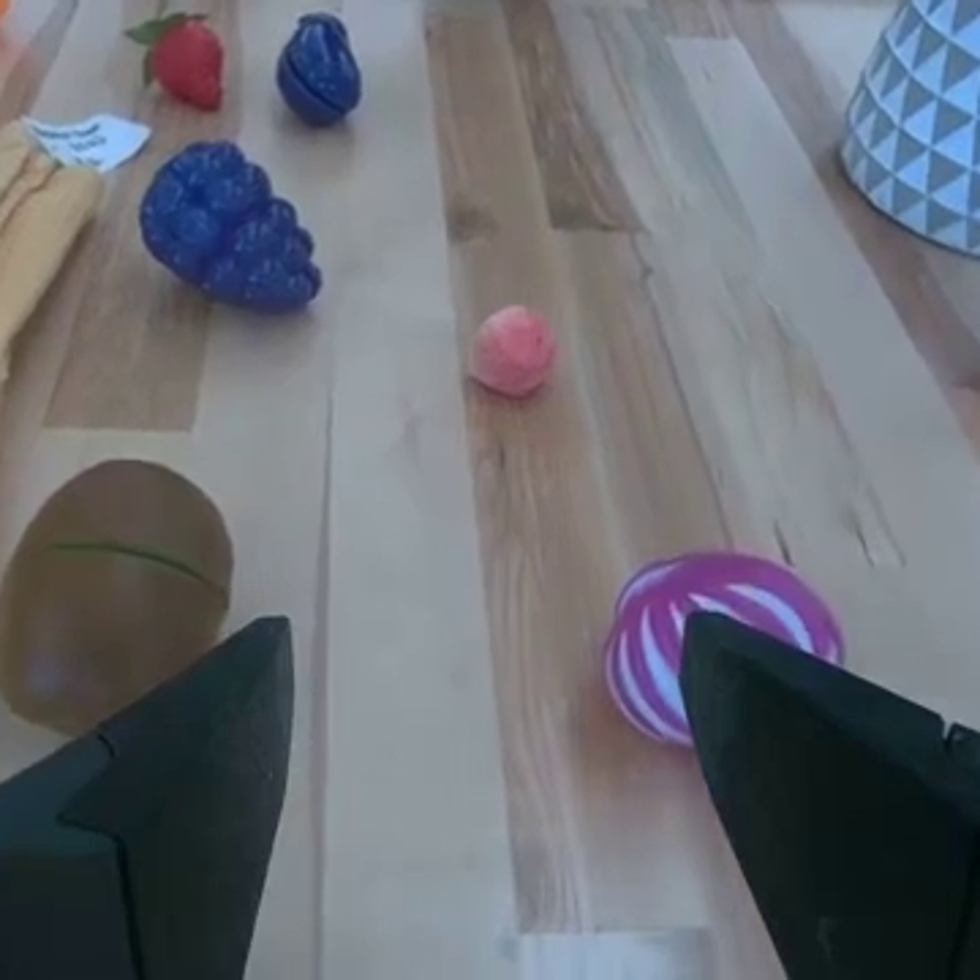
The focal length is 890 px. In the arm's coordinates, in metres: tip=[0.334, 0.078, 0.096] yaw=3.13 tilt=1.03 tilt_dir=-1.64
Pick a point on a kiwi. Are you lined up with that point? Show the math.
Kiwi: at (112, 589)
Spot straight below the gripper: (402, 895)
Gap right in the picture ≈ -0.068 m
Gap up in the picture ≈ 0.049 m
Picture right, in the arm's axes = (cos(yaw), sin(yaw)) = (cos(3.13), sin(3.13)) = (-1.000, 0.012)
Picture up, in the arm's axes = (-sin(yaw), cos(yaw)) = (-0.012, -1.000)
Move = gap right × picture right + gap up × picture up = -0.068 × (-1.000, 0.012) + 0.049 × (-0.012, -1.000) = (0.067, -0.050) m
Target = tip + move = (0.334, 0.078) + (0.067, -0.050) = (0.401, 0.028) m
Distance to move = √(0.067² + (-0.050)²) = 0.084 m
Lined up (within 0.02 m)? 0.084 ≥ 0.02, so no
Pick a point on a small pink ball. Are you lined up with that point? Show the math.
Small pink ball: at (515, 347)
Spot straight below the gripper: (402, 895)
Gap right in the picture ≈ 0.033 m
Gap up in the picture ≈ 0.160 m
Picture right, in the arm's axes = (cos(yaw), sin(yaw)) = (cos(3.13), sin(3.13)) = (-1.000, 0.012)
Picture up, in the arm's axes = (-sin(yaw), cos(yaw)) = (-0.012, -1.000)
Move = gap right × picture right + gap up × picture up = 0.033 × (-1.000, 0.012) + 0.160 × (-0.012, -1.000) = (-0.035, -0.160) m
Target = tip + move = (0.334, 0.078) + (-0.035, -0.160) = (0.299, -0.082) m
Distance to move = √((-0.035)² + (-0.160)²) = 0.164 m
Lined up (within 0.02 m)? 0.164 ≥ 0.02, so no
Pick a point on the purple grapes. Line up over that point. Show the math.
Purple grapes: at (230, 224)
Spot straight below the gripper: (402, 895)
Gap right in the picture ≈ -0.060 m
Gap up in the picture ≈ 0.194 m
Picture right, in the arm's axes = (cos(yaw), sin(yaw)) = (cos(3.13), sin(3.13)) = (-1.000, 0.012)
Picture up, in the arm's axes = (-sin(yaw), cos(yaw)) = (-0.012, -1.000)
Move = gap right × picture right + gap up × picture up = -0.060 × (-1.000, 0.012) + 0.194 × (-0.012, -1.000) = (0.058, -0.195) m
Target = tip + move = (0.334, 0.078) + (0.058, -0.195) = (0.392, -0.117) m
Distance to move = √(0.058² + (-0.195)²) = 0.203 m
Lined up before moving (within 0.02 m)? 0.203 ≥ 0.02, so no
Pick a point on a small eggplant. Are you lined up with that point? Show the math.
Small eggplant: at (317, 66)
Spot straight below the gripper: (402, 895)
Gap right in the picture ≈ -0.041 m
Gap up in the picture ≈ 0.325 m
Picture right, in the arm's axes = (cos(yaw), sin(yaw)) = (cos(3.13), sin(3.13)) = (-1.000, 0.012)
Picture up, in the arm's axes = (-sin(yaw), cos(yaw)) = (-0.012, -1.000)
Move = gap right × picture right + gap up × picture up = -0.041 × (-1.000, 0.012) + 0.325 × (-0.012, -1.000) = (0.037, -0.325) m
Target = tip + move = (0.334, 0.078) + (0.037, -0.325) = (0.371, -0.247) m
Distance to move = √(0.037² + (-0.325)²) = 0.327 m
Lined up (within 0.02 m)? 0.327 ≥ 0.02, so no
